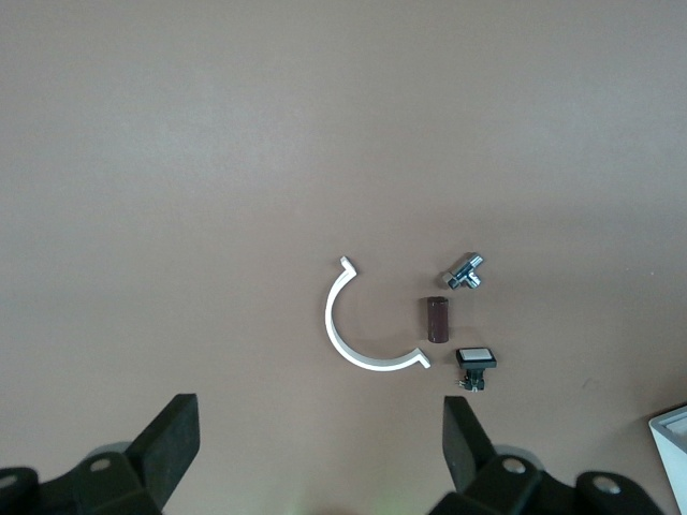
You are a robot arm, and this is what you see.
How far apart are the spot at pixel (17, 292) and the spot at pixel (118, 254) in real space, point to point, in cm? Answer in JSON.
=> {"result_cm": 16.9}
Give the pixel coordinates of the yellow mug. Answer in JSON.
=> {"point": null}
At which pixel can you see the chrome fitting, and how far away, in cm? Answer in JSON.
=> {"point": [465, 273], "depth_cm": 57.6}
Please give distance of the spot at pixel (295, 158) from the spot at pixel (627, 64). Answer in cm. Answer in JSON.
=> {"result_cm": 44.6}
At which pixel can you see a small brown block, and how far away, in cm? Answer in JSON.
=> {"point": [436, 320], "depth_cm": 58.2}
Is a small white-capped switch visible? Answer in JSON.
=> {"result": true}
